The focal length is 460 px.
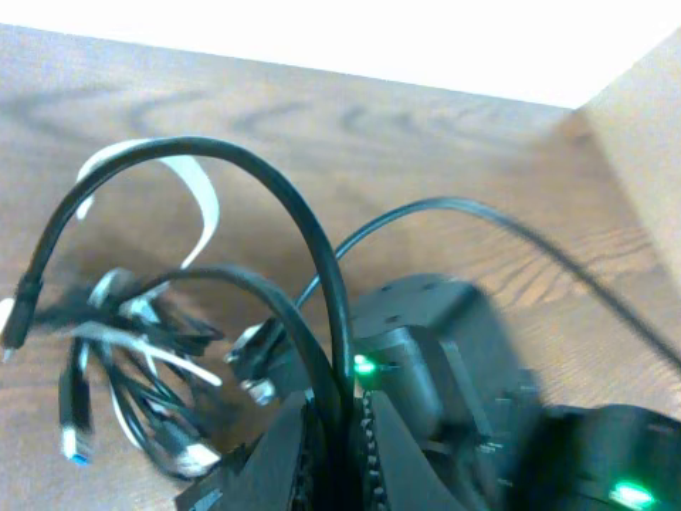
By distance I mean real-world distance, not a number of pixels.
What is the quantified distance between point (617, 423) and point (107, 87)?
1.549 feet

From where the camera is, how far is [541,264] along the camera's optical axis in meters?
0.62

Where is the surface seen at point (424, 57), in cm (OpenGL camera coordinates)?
(11.4, 26.8, -62.2)

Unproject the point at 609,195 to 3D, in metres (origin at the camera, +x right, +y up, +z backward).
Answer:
(0.464, 0.104, -0.791)

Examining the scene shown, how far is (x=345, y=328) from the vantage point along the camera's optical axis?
102 mm

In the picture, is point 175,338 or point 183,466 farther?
point 175,338

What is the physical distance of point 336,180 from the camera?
51.5 cm

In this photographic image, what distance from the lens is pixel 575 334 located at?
593 mm

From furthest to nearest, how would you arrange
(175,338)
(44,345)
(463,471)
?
(175,338), (44,345), (463,471)

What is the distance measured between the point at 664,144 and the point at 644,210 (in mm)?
113

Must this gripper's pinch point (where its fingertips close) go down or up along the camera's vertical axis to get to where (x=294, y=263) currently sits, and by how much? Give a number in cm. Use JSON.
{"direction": "up", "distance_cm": 2.6}

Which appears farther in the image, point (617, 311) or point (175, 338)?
point (617, 311)

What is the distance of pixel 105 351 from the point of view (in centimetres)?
33.6

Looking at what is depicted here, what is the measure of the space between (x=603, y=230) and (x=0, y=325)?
781 mm

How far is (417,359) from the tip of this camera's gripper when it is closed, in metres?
0.09

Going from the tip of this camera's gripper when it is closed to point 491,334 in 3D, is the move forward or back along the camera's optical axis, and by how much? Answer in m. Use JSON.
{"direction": "forward", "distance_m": 0.092}

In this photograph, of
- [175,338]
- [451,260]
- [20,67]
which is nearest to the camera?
[175,338]

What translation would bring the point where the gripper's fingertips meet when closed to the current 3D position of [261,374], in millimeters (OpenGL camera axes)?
(-44, -33, -166)

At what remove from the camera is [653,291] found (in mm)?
725

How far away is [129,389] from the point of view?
1.093 feet

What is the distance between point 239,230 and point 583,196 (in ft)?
1.93

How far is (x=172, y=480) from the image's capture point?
0.32 metres

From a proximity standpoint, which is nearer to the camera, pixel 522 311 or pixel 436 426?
pixel 436 426

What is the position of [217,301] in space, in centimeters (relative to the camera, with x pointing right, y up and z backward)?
(-10.5, -3.9, -39.3)

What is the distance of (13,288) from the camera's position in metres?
0.33

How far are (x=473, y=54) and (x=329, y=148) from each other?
27.9 cm

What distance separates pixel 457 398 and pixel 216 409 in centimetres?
24.0
